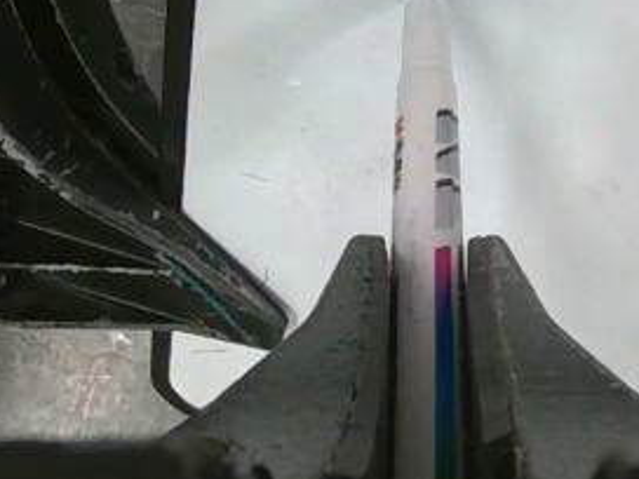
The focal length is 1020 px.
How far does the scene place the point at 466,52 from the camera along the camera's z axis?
0.197 meters

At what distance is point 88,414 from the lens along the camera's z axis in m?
0.367

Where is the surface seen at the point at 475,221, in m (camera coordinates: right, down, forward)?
(0.036, -0.004, 0.232)

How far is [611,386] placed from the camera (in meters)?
0.091

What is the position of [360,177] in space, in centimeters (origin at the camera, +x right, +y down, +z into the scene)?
(1.0, -1.5, 23.2)

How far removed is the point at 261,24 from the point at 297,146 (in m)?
0.035

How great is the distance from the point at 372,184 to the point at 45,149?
0.236ft

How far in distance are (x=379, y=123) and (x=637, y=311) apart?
0.080m

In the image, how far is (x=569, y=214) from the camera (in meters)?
0.223

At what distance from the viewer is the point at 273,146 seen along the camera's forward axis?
0.232 m

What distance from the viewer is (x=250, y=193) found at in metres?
0.247

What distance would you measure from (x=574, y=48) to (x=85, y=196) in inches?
4.53

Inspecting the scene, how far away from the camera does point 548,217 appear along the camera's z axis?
8.87 inches

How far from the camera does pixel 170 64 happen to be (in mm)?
221

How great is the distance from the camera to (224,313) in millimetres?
273

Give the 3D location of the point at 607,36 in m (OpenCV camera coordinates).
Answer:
(0.054, -0.038, 0.184)
